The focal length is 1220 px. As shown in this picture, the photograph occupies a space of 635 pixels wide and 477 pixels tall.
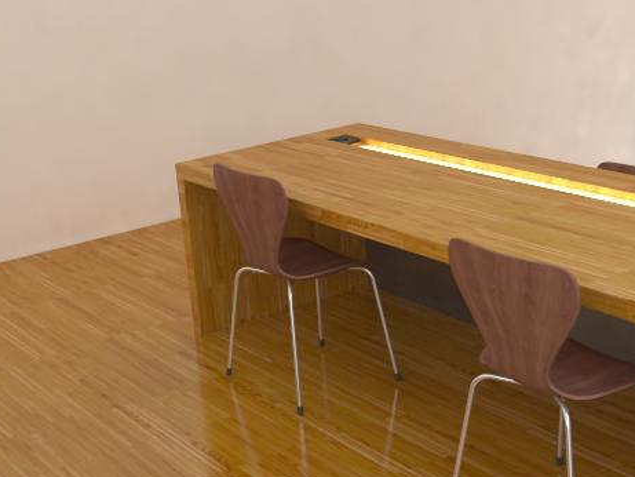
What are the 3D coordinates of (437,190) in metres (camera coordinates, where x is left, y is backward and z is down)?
(-0.33, -3.48, -0.13)

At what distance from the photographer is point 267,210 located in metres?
3.45

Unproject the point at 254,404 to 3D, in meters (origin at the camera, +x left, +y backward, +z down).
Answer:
(0.19, -3.63, 0.50)

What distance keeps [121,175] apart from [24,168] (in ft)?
1.56

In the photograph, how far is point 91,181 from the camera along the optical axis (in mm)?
5475

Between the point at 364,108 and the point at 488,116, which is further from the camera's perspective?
the point at 488,116

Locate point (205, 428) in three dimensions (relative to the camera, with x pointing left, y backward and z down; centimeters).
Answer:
(32, -349, 55)

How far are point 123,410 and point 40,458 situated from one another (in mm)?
357

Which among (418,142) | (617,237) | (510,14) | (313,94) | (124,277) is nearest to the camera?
(617,237)

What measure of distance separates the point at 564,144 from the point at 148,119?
2653mm

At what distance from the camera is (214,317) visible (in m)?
4.25

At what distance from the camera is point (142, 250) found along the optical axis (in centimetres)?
530

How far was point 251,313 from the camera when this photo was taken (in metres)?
4.33

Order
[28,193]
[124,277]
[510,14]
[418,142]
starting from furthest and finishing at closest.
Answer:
[510,14]
[28,193]
[124,277]
[418,142]

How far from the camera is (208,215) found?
4.15m

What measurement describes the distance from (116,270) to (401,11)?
2169mm

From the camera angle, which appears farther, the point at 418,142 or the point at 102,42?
the point at 102,42

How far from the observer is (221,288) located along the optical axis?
424 cm

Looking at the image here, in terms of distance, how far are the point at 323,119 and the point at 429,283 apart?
2.02m

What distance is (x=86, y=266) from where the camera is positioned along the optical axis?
512cm

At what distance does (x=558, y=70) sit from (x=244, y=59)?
80.2 inches

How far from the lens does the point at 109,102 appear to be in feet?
17.9

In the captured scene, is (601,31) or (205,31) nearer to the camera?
(205,31)
